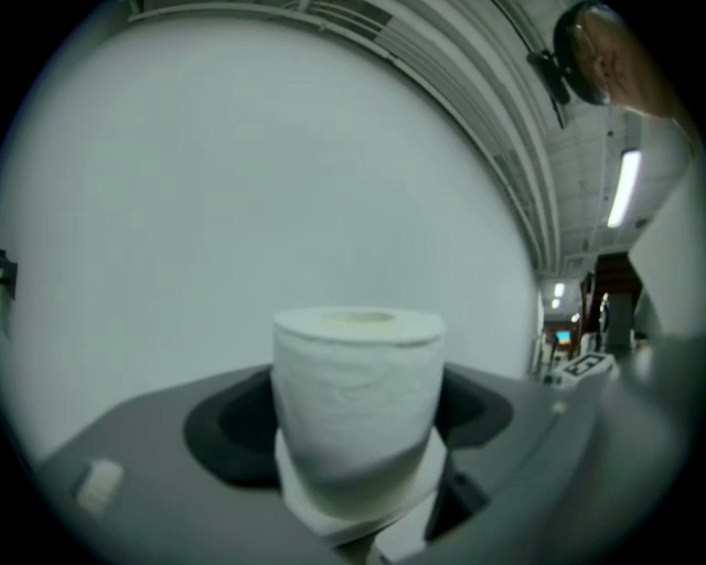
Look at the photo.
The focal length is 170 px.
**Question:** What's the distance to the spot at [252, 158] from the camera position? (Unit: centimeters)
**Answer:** approximately 24.5 centimeters

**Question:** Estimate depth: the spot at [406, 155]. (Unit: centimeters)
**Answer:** approximately 45.9 centimeters

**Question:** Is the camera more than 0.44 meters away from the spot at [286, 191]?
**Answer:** no

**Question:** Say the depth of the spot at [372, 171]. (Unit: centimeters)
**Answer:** approximately 38.1 centimeters

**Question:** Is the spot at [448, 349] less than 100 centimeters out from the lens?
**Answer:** yes

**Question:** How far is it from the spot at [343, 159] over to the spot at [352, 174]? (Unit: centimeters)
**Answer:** approximately 4.6 centimeters

